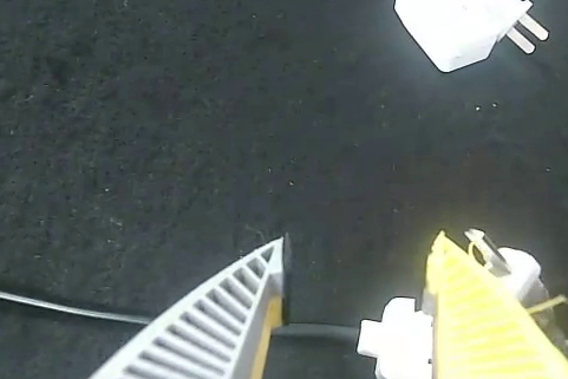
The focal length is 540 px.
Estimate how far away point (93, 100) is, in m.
0.220
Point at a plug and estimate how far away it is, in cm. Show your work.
Pixel: (458, 15)
Edge pixels: (405, 25), (519, 0)
Span in pixels = sqrt((519 - 405)^2 + (25 - 0)^2) = 117 px
Physical span ≈ 5.5 cm
Distance = focal length * physical span / span in pixels = 540 * 5.5 / 117 = 25.4 cm
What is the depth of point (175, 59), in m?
0.237
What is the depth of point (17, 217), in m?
0.191
